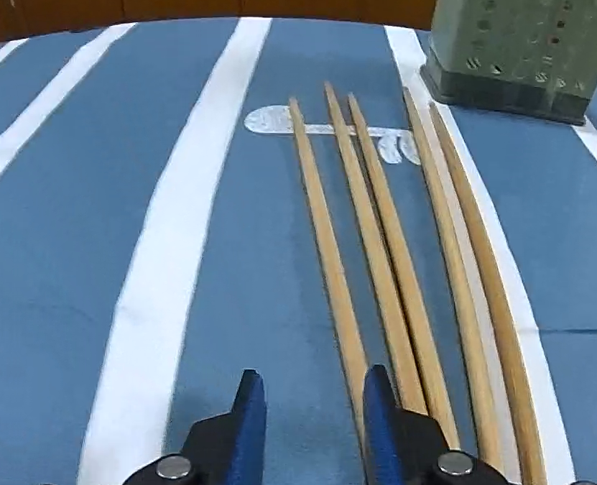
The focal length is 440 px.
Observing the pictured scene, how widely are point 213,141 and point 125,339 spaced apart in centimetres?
12.3

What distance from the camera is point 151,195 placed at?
198mm

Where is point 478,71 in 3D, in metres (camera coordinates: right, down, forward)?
(0.116, -0.114, 0.259)

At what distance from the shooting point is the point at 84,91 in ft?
0.900

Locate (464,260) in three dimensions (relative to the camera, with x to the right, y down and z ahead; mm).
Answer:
(69, 7, 177)

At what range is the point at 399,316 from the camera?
15.1 cm

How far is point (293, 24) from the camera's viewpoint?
365mm

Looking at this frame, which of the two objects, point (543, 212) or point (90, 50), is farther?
point (90, 50)

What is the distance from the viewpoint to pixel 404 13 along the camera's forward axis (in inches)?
49.86

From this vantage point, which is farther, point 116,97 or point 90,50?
point 90,50

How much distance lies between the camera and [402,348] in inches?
5.57

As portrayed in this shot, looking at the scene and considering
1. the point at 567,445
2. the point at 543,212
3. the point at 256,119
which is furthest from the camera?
the point at 256,119

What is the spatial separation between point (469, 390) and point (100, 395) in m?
0.123

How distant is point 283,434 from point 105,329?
2.89 inches

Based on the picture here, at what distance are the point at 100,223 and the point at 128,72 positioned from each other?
6.51 inches

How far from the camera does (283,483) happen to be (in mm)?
113

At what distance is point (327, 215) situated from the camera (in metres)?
0.185

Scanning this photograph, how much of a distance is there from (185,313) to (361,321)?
0.063m

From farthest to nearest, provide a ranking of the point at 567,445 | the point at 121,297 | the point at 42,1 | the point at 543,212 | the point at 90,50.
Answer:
the point at 42,1 → the point at 90,50 → the point at 543,212 → the point at 121,297 → the point at 567,445

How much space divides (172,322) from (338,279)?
6.2 centimetres

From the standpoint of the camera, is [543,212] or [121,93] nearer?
[543,212]

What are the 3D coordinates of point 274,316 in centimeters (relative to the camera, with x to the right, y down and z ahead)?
(-0.8, 2.6, 15.4)

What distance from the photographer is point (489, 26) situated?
0.773 ft
